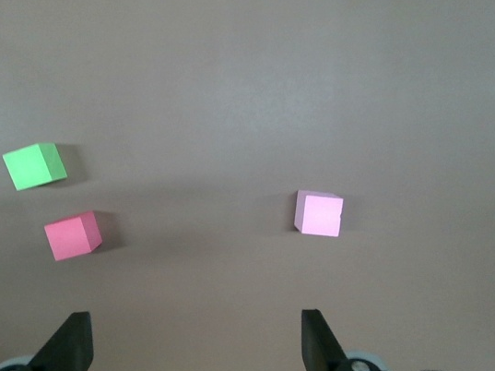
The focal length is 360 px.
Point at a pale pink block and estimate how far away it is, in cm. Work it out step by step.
Pixel: (318, 210)
Edge pixels: (296, 211), (340, 216)
Size in pixels = √((340 - 296)² + (216 - 211)²) = 44 px
Physical size ≈ 6.9 cm
Distance from the camera = focal length · physical size / size in pixels = 360 · 6.9 / 44 = 56.5 cm
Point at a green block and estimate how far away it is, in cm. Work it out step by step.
Pixel: (33, 165)
Edge pixels: (29, 146), (40, 185)
Size in pixels = √((40 - 29)² + (185 - 146)²) = 41 px
Physical size ≈ 6.2 cm
Distance from the camera = focal length · physical size / size in pixels = 360 · 6.2 / 41 = 54.4 cm
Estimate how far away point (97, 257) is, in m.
0.628
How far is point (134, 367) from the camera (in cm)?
65.8
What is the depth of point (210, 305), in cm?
64.2
